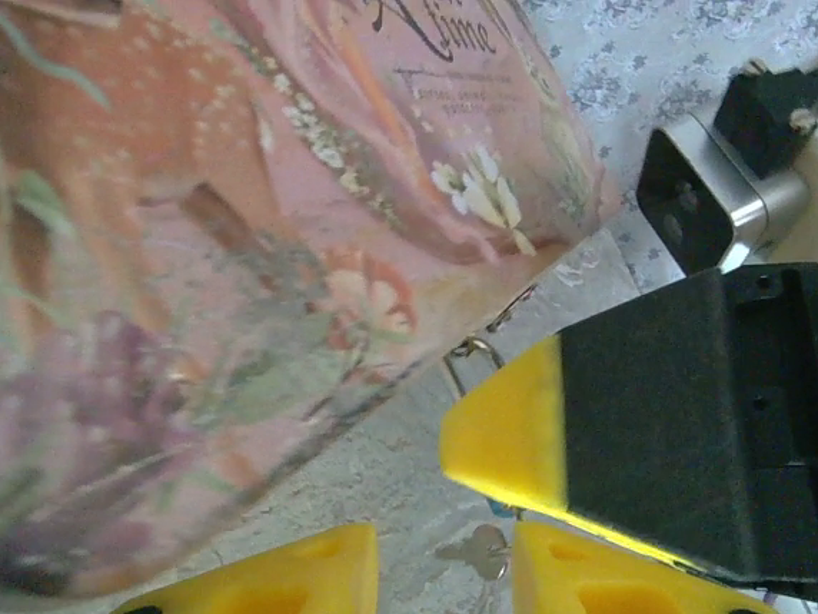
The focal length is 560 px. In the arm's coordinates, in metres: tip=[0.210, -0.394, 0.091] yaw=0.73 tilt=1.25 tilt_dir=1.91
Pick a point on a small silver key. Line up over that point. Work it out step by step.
Small silver key: at (484, 550)
Going straight down, the gripper lands at: (206, 610)
Gap right in the image ~ 0.109 m
Gap up in the image ~ 0.038 m
Image right, in the arm's axes = (cos(yaw), sin(yaw)) = (cos(0.73), sin(0.73)) = (0.745, 0.667)
Image up, in the arm's axes = (-sin(yaw), cos(yaw)) = (-0.667, 0.745)
Move = gap right * image right + gap up * image up = 0.109 * (0.745, 0.667) + 0.038 * (-0.667, 0.745) = (0.056, 0.101) m
Target = tip + move = (0.210, -0.394) + (0.056, 0.101) = (0.266, -0.293) m
Distance to move = sqrt(0.056**2 + 0.101**2) = 0.115 m
Already lined up (within 0.02 m)? 0.115 >= 0.02, so no
